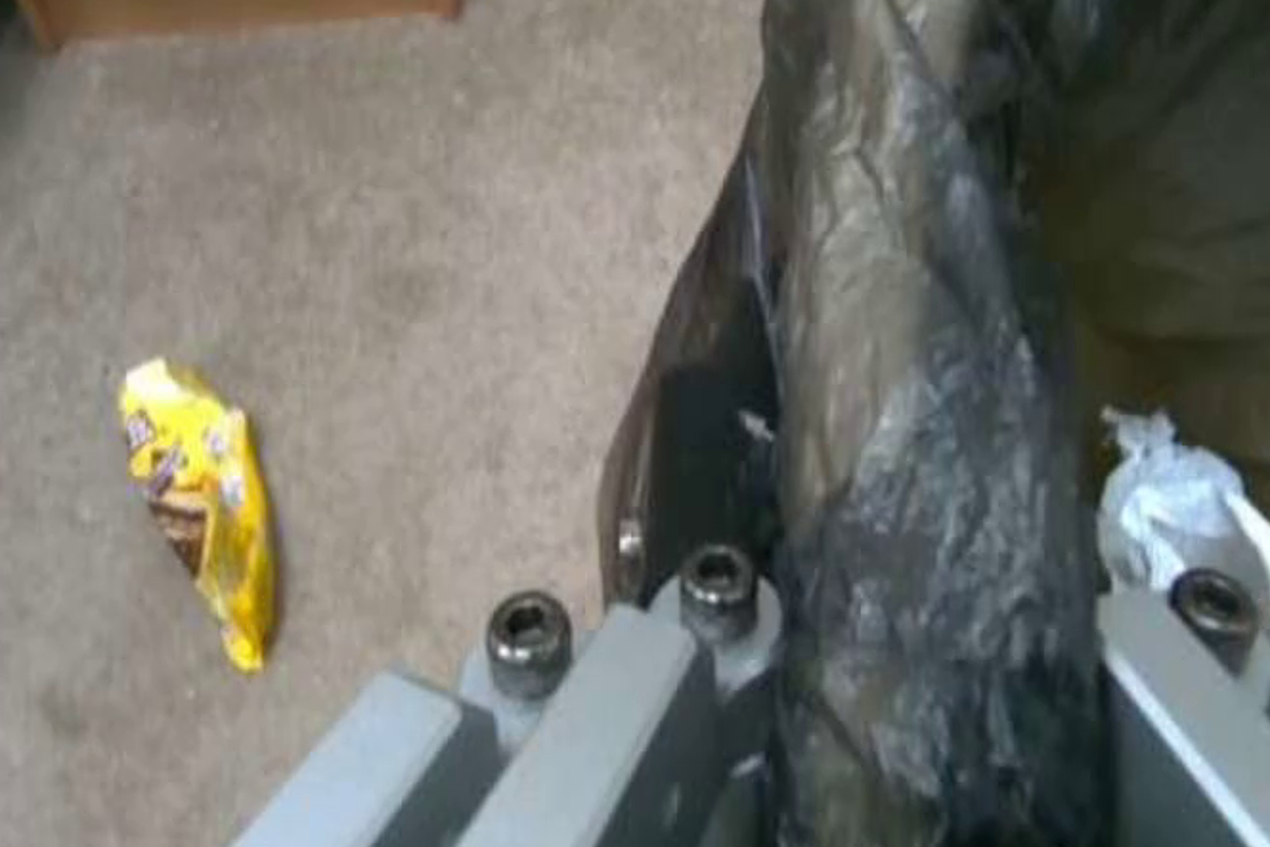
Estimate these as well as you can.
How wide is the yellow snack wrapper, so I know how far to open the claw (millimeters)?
72

